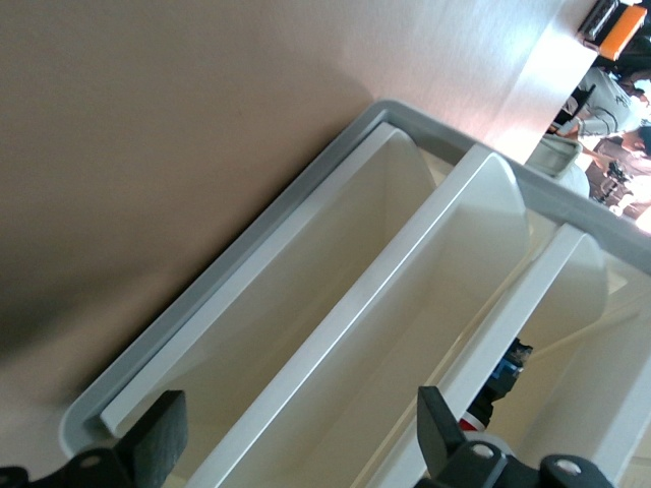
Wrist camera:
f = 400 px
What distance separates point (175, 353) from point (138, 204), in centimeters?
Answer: 9.3 cm
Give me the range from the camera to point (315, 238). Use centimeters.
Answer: 25.9 cm
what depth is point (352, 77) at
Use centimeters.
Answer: 23.2 cm
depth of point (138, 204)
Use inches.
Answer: 6.6 in
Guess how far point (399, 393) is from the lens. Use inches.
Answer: 18.2 in
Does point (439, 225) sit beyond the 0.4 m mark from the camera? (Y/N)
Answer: N
